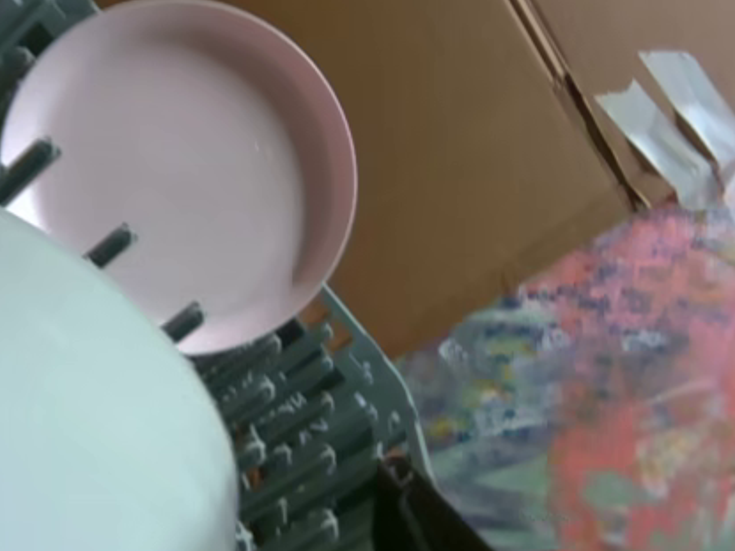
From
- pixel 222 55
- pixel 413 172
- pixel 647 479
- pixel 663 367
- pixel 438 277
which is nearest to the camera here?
pixel 222 55

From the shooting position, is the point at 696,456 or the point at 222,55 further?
the point at 696,456

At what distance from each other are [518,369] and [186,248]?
722mm

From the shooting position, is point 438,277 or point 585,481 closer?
point 438,277

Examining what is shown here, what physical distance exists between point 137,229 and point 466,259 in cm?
60.8

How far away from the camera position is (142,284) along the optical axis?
0.29 m

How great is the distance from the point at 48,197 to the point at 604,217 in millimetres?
746

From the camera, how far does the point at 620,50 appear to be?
0.75m

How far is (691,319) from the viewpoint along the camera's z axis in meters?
0.92

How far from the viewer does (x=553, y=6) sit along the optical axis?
2.380ft

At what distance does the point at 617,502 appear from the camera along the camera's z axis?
1.04 m

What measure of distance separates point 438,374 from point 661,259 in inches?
14.03

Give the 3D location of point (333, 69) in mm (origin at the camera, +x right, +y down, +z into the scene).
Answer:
(-44, -259, 724)

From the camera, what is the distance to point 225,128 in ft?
0.95

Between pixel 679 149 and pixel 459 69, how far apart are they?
31.4 centimetres

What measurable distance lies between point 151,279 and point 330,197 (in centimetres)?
10.3

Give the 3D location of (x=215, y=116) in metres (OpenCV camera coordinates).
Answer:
(-0.079, -0.082, 0.288)

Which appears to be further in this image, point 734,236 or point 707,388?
point 707,388

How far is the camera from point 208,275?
30.1 centimetres

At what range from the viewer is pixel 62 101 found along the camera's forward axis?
257 millimetres

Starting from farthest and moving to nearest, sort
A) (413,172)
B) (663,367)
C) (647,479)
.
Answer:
(647,479)
(663,367)
(413,172)

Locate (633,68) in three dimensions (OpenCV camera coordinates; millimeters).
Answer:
(328, -259, 763)

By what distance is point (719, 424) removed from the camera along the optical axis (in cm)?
99.4
